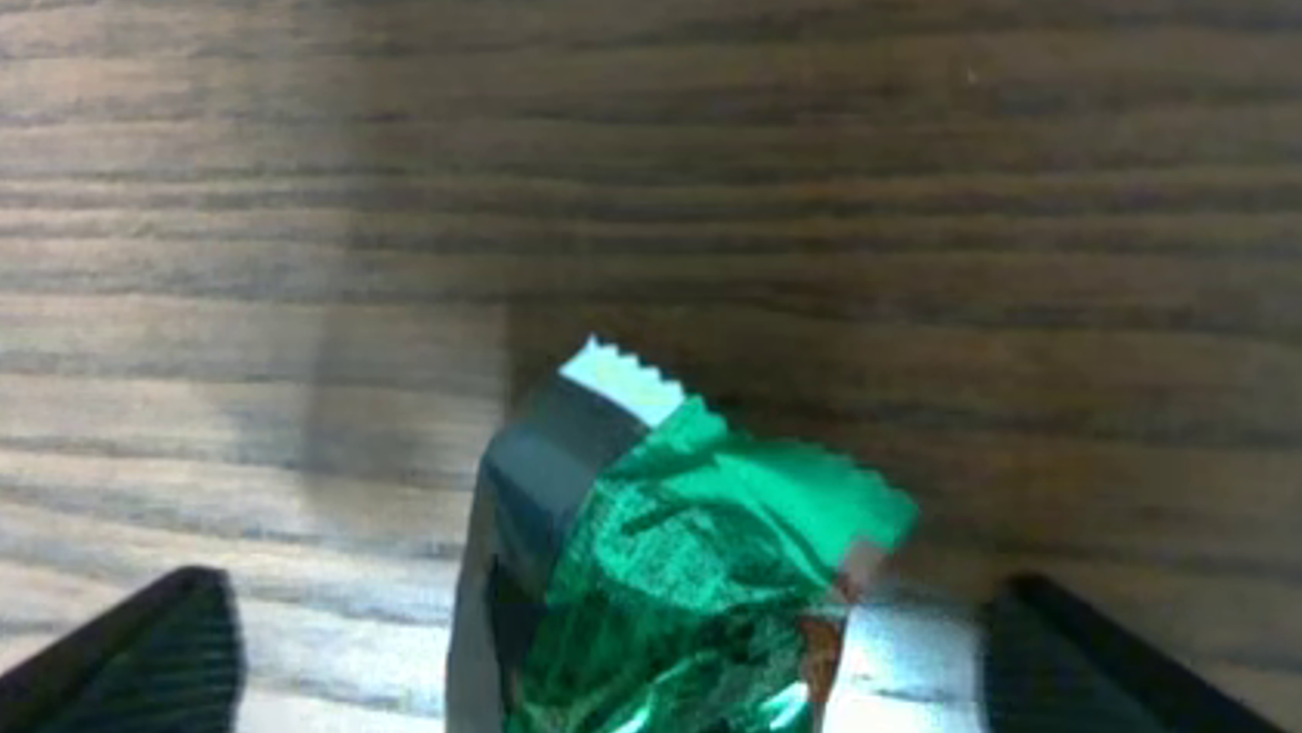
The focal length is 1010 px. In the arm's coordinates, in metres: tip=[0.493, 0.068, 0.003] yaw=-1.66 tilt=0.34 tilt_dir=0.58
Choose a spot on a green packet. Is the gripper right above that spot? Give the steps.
Green packet: at (681, 542)
Going straight down, the gripper lands at: (594, 625)
Gap right in the picture ≈ 0.010 m
Gap up in the picture ≈ 0.015 m
Picture right, in the arm's axes = (cos(yaw), sin(yaw)) = (cos(-1.66), sin(-1.66)) = (-0.089, -0.996)
Picture up, in the arm's axes = (-sin(yaw), cos(yaw)) = (0.996, -0.089)
Move = gap right · picture right + gap up · picture up = 0.010 · (-0.089, -0.996) + 0.015 · (0.996, -0.089) = (0.014, -0.011) m
Target = tip + move = (0.493, 0.068) + (0.014, -0.011) = (0.507, 0.057) m
Length of the move = √(0.014² + (-0.011)²) = 0.018 m
Lined up (within 0.02 m)? 0.018 < 0.02, so yes
